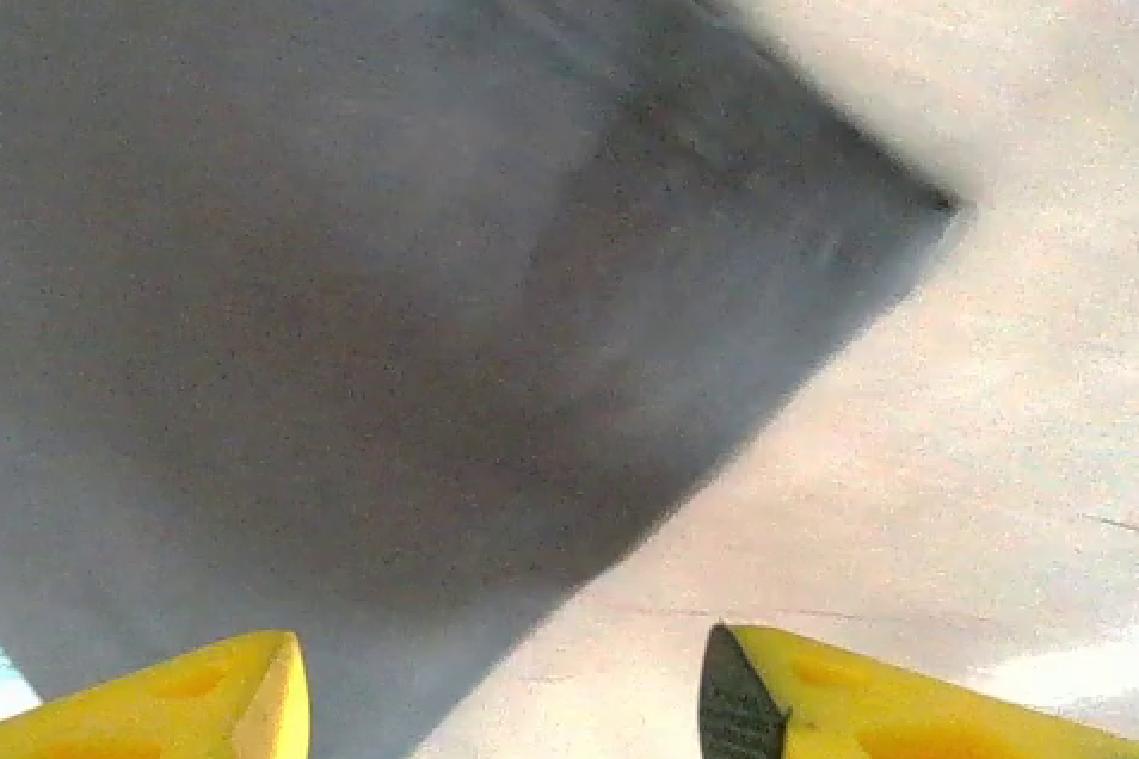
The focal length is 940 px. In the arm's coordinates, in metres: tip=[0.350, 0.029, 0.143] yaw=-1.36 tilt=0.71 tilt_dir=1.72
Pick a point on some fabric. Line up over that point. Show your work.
Fabric: pixel (416, 237)
Going straight down, the gripper lands at: (935, 291)
Offset right in the image ≈ -0.130 m
Offset up in the image ≈ -0.012 m (measured in the arm's xy plane; from this camera angle, the point appears above the landing spot)
Image right, in the arm's axes = (cos(yaw), sin(yaw)) = (cos(-1.36), sin(-1.36)) = (0.209, -0.978)
Image up, in the arm's axes = (-sin(yaw), cos(yaw)) = (0.978, 0.209)
Move = offset right * image right + offset up * image up = -0.130 * (0.209, -0.978) + (-0.012) * (0.978, 0.209) = (-0.039, 0.125) m
Goal = tip + move = (0.350, 0.029) + (-0.039, 0.125) = (0.311, 0.154) m
Length of the move = sqrt((-0.039)^2 + 0.125^2) = 0.131 m
Lined up already (within 0.02 m)? 0.131 >= 0.02, so no
